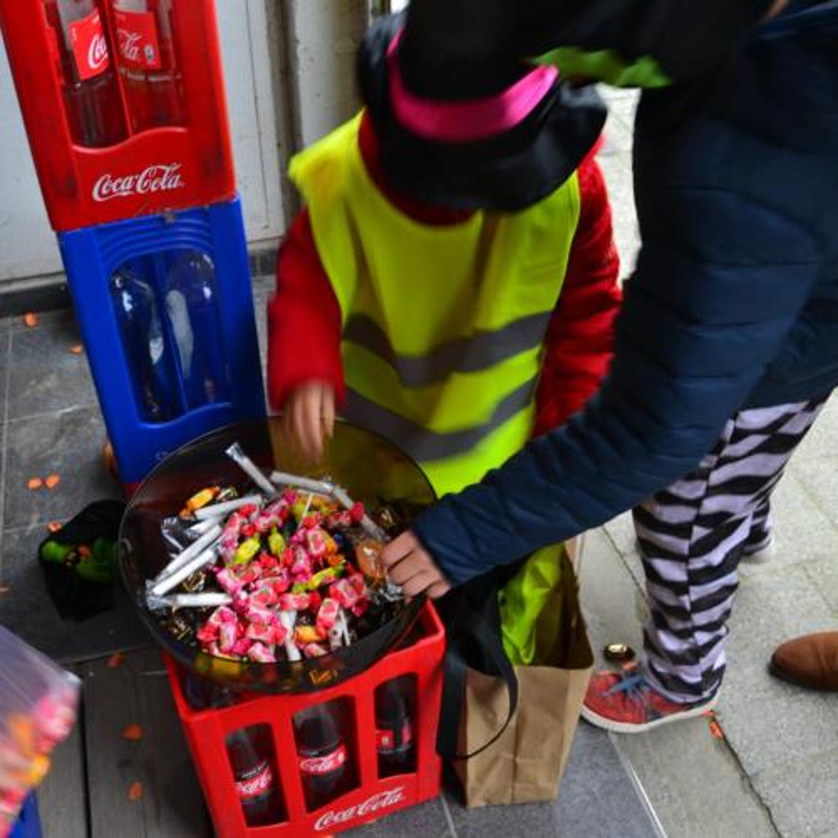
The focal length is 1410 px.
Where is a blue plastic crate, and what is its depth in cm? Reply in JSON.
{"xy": [166, 329], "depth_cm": 192.8}
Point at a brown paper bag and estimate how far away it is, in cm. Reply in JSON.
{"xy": [532, 721], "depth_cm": 181.4}
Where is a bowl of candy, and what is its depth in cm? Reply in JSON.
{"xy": [274, 555], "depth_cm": 172.4}
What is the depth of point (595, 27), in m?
1.162
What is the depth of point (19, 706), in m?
1.504
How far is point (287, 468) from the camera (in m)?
1.874
